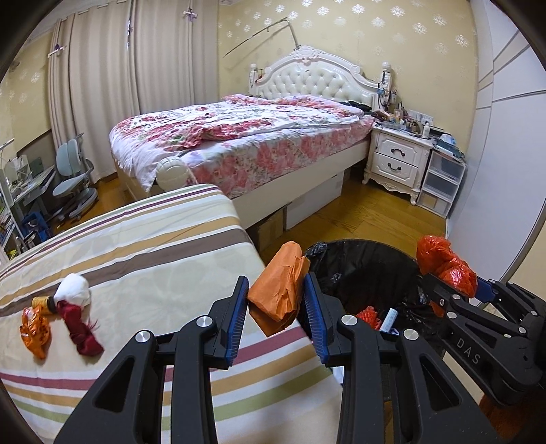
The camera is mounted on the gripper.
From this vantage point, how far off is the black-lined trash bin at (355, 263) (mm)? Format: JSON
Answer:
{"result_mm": 344}
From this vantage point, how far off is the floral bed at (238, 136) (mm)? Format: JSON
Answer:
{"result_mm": 705}
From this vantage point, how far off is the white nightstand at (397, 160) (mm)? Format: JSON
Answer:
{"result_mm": 1420}
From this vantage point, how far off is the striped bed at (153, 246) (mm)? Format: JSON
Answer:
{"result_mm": 238}
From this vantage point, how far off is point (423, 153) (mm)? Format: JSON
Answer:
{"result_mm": 1244}
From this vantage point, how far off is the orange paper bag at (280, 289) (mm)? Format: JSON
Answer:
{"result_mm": 107}
